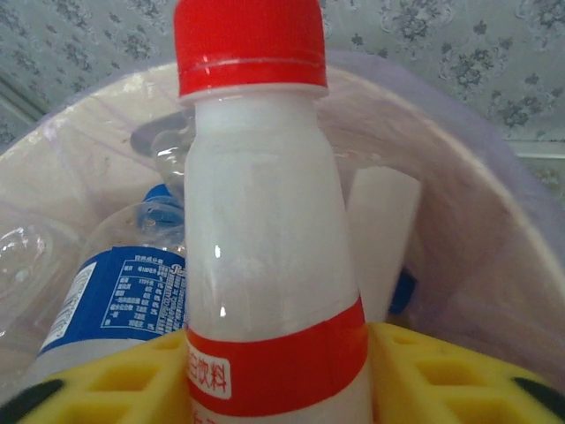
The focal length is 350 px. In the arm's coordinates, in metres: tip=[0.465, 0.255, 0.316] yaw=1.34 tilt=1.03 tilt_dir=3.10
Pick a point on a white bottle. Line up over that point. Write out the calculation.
White bottle: at (266, 266)
Spot straight below the gripper: (287, 342)
Offset right in the picture ≈ 0.007 m (as if seen from straight overhead; perspective puts the point's pixel left of the landing spot)
Offset up in the picture ≈ 0.006 m
Picture right, in the arm's axes = (cos(yaw), sin(yaw)) = (cos(1.34), sin(1.34)) = (0.229, 0.973)
Picture up, in the arm's axes = (-sin(yaw), cos(yaw)) = (-0.973, 0.229)
Move = offset right * picture right + offset up * picture up = 0.007 * (0.229, 0.973) + 0.006 * (-0.973, 0.229) = (-0.004, 0.008) m
Goal = tip + move = (0.465, 0.255) + (-0.004, 0.008) = (0.461, 0.263) m
Distance to move = sqrt((-0.004)^2 + 0.008^2) = 0.009 m
Already lined up (within 0.02 m)? 0.009 < 0.02, so yes
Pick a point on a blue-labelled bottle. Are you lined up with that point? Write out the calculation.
Blue-labelled bottle: at (124, 296)
Spot straight below the gripper: (287, 342)
Offset right in the picture ≈ -0.061 m
Offset up in the picture ≈ 0.021 m
Picture right, in the arm's axes = (cos(yaw), sin(yaw)) = (cos(1.34), sin(1.34)) = (0.229, 0.973)
Picture up, in the arm's axes = (-sin(yaw), cos(yaw)) = (-0.973, 0.229)
Move = offset right * picture right + offset up * picture up = -0.061 * (0.229, 0.973) + 0.021 * (-0.973, 0.229) = (-0.034, -0.055) m
Goal = tip + move = (0.465, 0.255) + (-0.034, -0.055) = (0.431, 0.200) m
Distance to move = sqrt((-0.034)^2 + (-0.055)^2) = 0.065 m
Lined up (within 0.02 m)? 0.065 >= 0.02, so no
